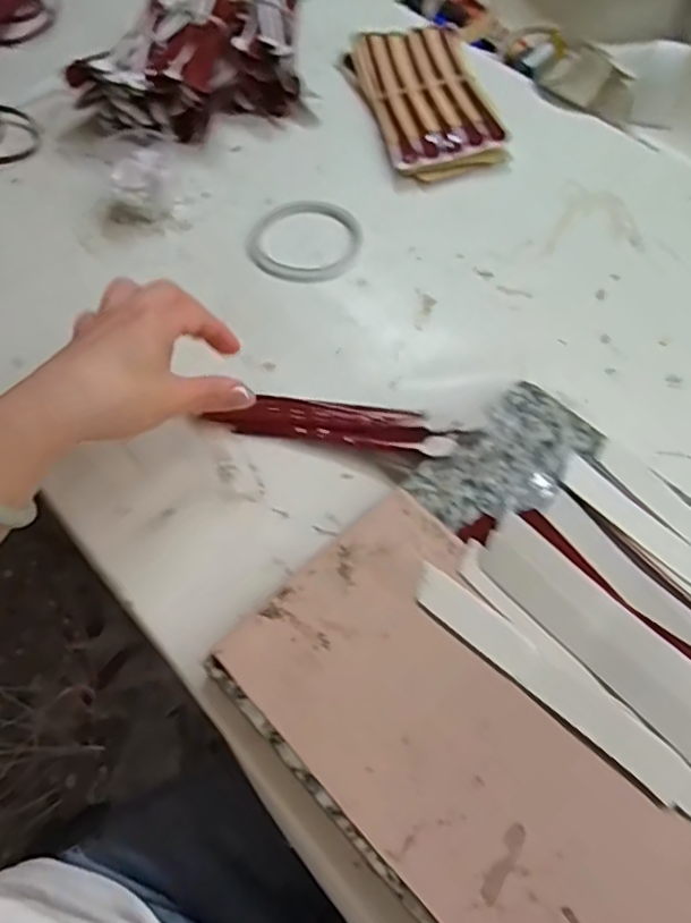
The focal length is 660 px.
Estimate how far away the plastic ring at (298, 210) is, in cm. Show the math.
Edges: (246, 240), (361, 240)
True span ≈ 9.5 cm
Span in the image = 361 - 246 = 115 px
Distance from the camera = focal length × true span / span in the image = 660 × 9.5 / 115 = 54.5 cm
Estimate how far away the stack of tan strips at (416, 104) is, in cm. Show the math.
Edges: (390, 31), (460, 175)
True span ≈ 15.2 cm
Span in the image = √((460 - 390)² + (175 - 31)²) = 160 px
Distance from the camera = focal length × true span / span in the image = 660 × 15.2 / 160 = 62.7 cm
